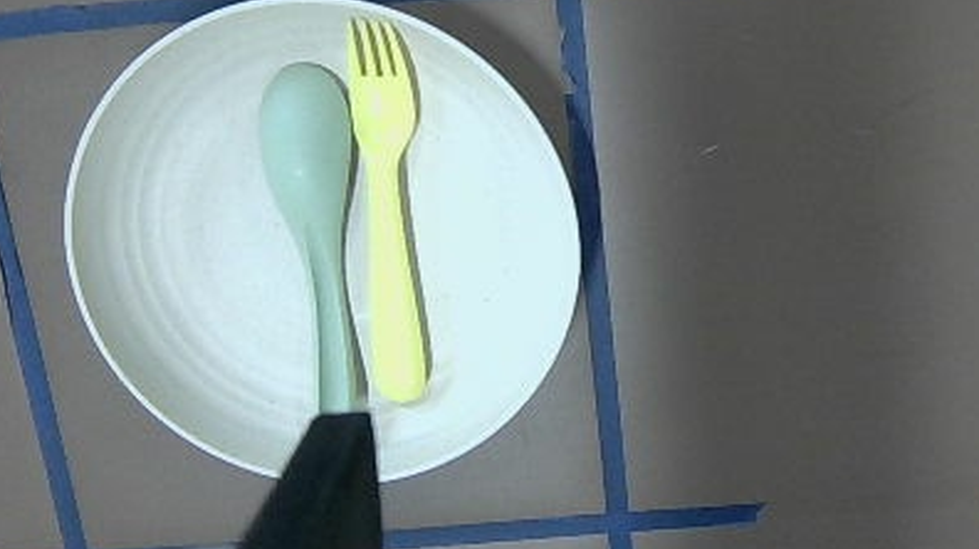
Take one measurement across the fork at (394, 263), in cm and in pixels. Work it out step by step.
True size: about 15.6 cm
Edge pixels: (376, 19), (405, 402)
Size in the image = sqrt((405 - 376)^2 + (402 - 19)^2) = 384 px
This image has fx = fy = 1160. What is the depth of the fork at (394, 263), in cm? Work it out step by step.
Distance from the camera = focal length * true size / size in the image = 1160 * 15.6 / 384 = 47.1 cm
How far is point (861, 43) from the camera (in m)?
0.447
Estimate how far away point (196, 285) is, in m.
0.476
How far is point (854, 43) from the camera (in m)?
0.447
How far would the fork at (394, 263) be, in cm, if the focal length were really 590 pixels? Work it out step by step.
Distance from the camera = focal length * true size / size in the image = 590 * 15.6 / 384 = 24.0 cm
